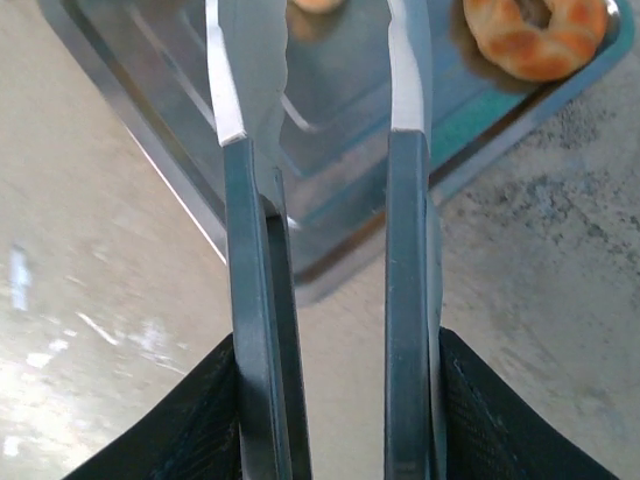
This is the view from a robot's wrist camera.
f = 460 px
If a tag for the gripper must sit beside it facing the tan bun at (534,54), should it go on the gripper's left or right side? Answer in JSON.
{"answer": "right"}
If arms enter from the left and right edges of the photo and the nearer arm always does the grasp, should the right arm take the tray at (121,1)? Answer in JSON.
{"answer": "no"}
